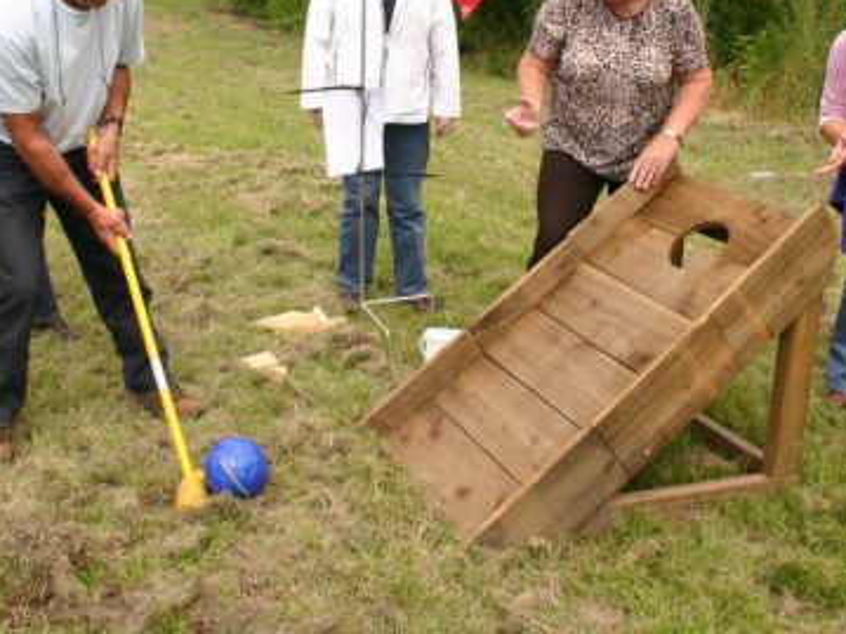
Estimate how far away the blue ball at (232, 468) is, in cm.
323.4
